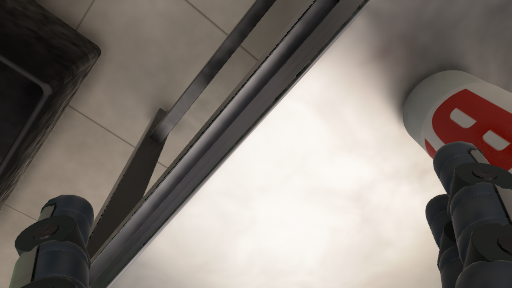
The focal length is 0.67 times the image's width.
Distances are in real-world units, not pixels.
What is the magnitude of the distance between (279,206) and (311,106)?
0.09 meters

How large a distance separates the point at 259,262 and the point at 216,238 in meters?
0.05

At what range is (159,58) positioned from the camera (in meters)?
1.06

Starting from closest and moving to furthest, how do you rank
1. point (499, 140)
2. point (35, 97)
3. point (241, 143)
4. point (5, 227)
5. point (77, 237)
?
point (77, 237) < point (499, 140) < point (241, 143) < point (35, 97) < point (5, 227)

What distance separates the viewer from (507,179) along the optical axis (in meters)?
0.09

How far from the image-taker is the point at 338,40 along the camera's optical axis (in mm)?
225

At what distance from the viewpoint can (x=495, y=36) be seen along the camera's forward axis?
228 millimetres

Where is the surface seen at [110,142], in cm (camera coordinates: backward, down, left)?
(-118.6, -0.5, 49.6)

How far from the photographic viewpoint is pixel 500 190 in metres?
0.08

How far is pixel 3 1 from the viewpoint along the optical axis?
33.17 inches

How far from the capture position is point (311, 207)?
286 millimetres

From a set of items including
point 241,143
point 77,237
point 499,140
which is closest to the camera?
point 77,237

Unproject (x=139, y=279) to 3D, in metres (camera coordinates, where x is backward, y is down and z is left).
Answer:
(-0.315, 0.122, 0.105)

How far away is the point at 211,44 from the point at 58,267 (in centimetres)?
102.7

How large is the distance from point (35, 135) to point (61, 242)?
0.94 m

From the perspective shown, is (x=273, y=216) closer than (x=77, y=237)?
No

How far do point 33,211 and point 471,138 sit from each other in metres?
1.49

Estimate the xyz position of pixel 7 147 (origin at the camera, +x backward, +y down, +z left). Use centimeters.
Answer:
(-116.1, 1.2, 82.8)

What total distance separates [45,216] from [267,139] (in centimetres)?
16.9

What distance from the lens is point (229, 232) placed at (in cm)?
29.4

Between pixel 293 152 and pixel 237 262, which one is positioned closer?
pixel 293 152

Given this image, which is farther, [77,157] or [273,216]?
[77,157]

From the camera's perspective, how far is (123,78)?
3.568 ft
